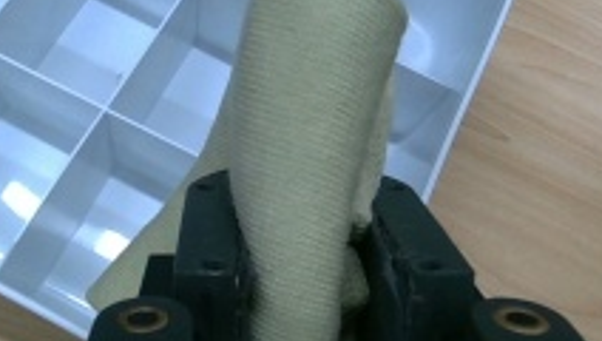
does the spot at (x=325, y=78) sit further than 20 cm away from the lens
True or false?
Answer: False
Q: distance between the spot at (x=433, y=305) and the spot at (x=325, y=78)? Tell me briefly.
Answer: Measured point to point, the spot at (x=433, y=305) and the spot at (x=325, y=78) are 3.3 cm apart.
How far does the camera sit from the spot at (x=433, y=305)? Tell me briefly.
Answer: In this image, the depth of the spot at (x=433, y=305) is roughly 7.8 cm.
